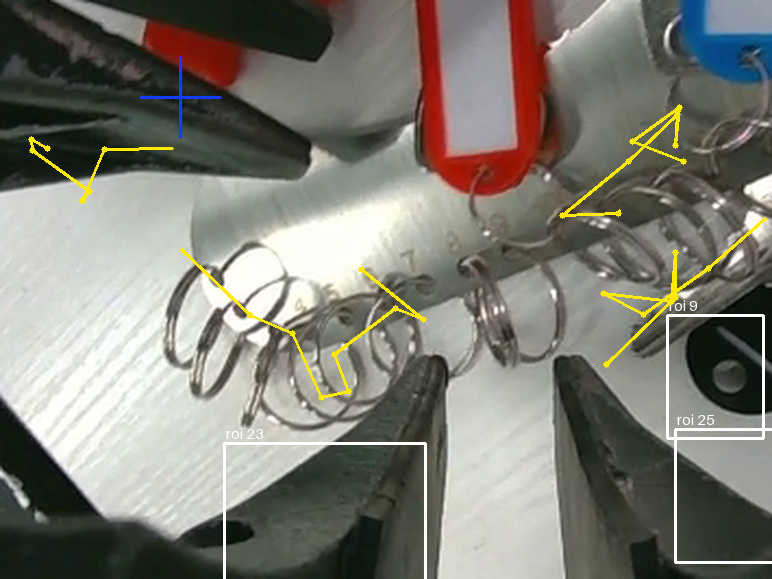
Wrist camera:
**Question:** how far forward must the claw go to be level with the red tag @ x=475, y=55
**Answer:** 4.0 centimeters

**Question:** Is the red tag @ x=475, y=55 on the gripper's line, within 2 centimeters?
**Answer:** nope

